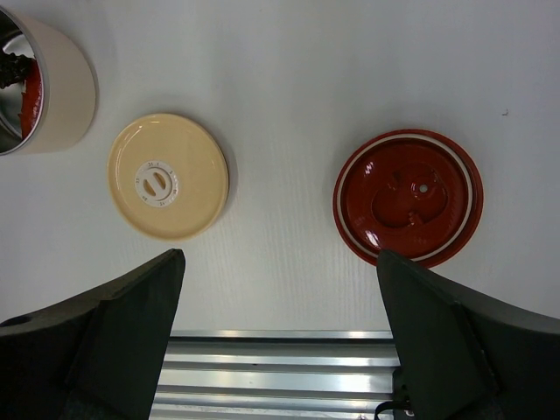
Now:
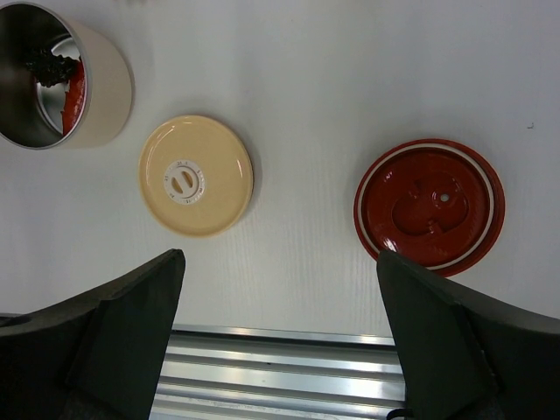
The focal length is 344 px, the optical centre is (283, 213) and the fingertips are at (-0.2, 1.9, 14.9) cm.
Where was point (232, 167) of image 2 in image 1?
[206, 166]
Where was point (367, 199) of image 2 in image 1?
[347, 193]
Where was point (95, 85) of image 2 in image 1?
[53, 85]
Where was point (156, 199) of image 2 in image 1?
[128, 203]
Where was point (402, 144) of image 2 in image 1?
[379, 136]
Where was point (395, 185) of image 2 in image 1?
[374, 178]
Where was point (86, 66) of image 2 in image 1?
[41, 64]
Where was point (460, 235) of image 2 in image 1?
[440, 225]
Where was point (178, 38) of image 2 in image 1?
[142, 32]
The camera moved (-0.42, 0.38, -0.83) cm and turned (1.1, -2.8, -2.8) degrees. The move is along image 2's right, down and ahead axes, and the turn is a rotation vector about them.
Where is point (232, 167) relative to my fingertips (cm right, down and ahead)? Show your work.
Match in image 1: (206, 166)
Lens distortion: small
With the camera's turn undone = (206, 166) rotated by (-1.1, 2.8, 2.8) degrees = (226, 170)
Disparity in x = 226 - 232 = -6 px, too small to triangulate
Estimated depth: about 31.2 cm
Right of the camera = (x - centre x) * depth / focal length = (232 - 283) * 31.2 / 344 = -4.6 cm
Down from the camera = (y - centre y) * depth / focal length = (167 - 213) * 31.2 / 344 = -4.2 cm
Offset = (right, down, depth) - fingertips = (-4.6, -4.2, 31.2) - (-0.2, 1.9, 14.9) = (-4.4, -6.1, 16.3) cm
Would closing now pinch that exact spot? no
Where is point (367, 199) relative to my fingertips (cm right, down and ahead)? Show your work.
Match in image 1: (347, 193)
Lens distortion: small
With the camera's turn undone = (347, 193) rotated by (-1.1, 2.8, 2.8) degrees = (365, 203)
Disparity in y = 203 - 199 = 4 px, too small to triangulate
Estimated depth: about 29.3 cm
Right of the camera = (x - centre x) * depth / focal length = (367 - 283) * 29.3 / 344 = 7.2 cm
Down from the camera = (y - centre y) * depth / focal length = (199 - 213) * 29.3 / 344 = -1.2 cm
Offset = (right, down, depth) - fingertips = (7.2, -1.2, 29.3) - (-0.2, 1.9, 14.9) = (7.4, -3.1, 14.4) cm
Would closing now pinch that exact spot? no
